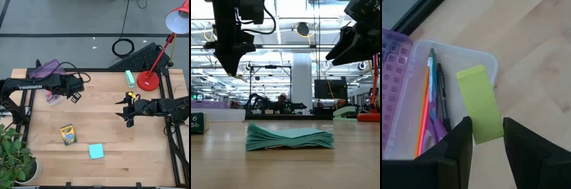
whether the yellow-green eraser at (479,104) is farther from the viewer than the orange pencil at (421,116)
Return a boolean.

false

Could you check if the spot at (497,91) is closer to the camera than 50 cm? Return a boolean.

true

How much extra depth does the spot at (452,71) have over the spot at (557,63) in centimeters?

3.5

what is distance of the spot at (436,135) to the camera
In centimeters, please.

25.6

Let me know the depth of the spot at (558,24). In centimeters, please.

23.0

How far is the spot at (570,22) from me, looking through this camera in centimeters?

22.7

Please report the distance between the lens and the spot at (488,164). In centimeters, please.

24.8

